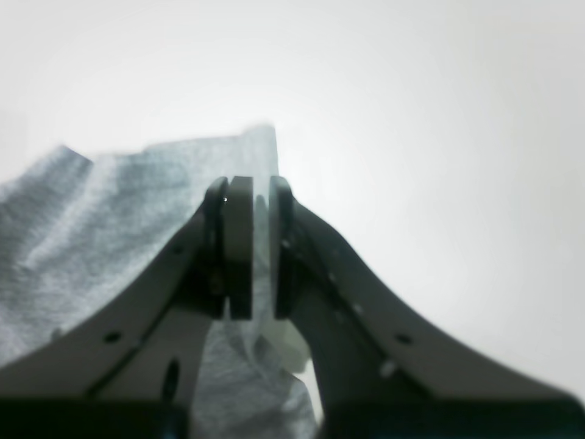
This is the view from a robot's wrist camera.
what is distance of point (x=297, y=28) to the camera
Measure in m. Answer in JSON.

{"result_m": 0.178}

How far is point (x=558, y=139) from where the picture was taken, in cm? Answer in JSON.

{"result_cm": 19.7}

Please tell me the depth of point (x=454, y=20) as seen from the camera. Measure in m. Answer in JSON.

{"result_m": 0.188}

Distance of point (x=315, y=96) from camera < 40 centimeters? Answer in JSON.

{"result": true}

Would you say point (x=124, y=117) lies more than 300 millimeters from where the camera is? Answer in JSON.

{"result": false}

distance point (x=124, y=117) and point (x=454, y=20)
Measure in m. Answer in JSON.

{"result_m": 0.188}

